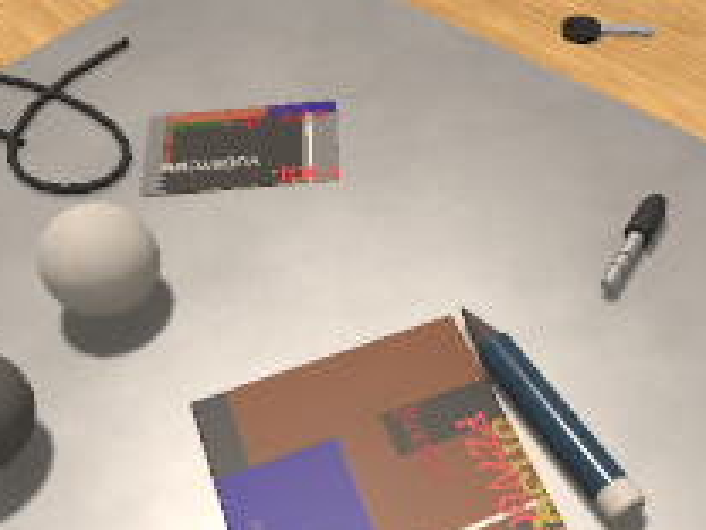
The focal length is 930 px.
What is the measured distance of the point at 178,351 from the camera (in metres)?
0.357

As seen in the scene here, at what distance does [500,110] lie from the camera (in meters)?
0.433

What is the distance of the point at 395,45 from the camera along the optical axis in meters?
0.474

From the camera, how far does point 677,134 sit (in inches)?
16.15
